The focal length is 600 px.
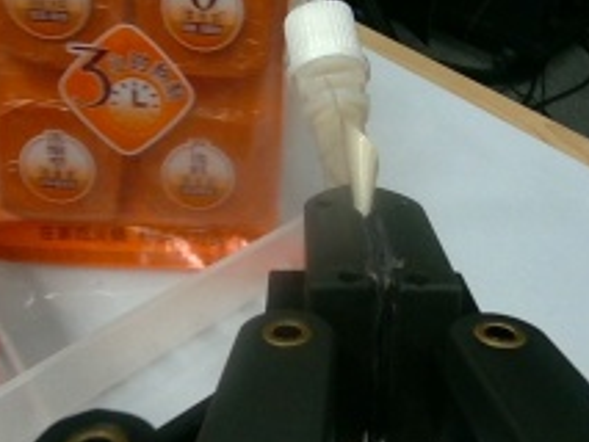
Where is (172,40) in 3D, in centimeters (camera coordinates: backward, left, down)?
(-27.0, 5.5, -8.2)

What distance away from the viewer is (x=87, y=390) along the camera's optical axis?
256 millimetres

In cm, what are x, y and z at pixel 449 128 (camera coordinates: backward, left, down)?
(-41.1, -10.6, -6.4)

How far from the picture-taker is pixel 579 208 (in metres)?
0.353

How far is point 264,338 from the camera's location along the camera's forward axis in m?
0.072

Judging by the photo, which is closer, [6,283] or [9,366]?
[9,366]

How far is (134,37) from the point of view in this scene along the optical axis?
0.269 m

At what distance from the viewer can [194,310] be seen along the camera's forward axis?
27.2 cm

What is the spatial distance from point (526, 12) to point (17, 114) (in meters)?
1.422

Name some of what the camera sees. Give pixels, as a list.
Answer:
- cap (324,31)

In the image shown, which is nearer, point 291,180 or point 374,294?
point 374,294

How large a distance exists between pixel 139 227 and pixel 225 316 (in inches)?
2.59

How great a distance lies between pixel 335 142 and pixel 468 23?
149.2 centimetres

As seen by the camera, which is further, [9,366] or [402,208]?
[9,366]

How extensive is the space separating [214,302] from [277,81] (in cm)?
10.9

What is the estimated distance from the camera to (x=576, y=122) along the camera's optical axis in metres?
1.474

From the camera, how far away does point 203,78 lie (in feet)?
0.915

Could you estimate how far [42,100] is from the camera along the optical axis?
281 millimetres
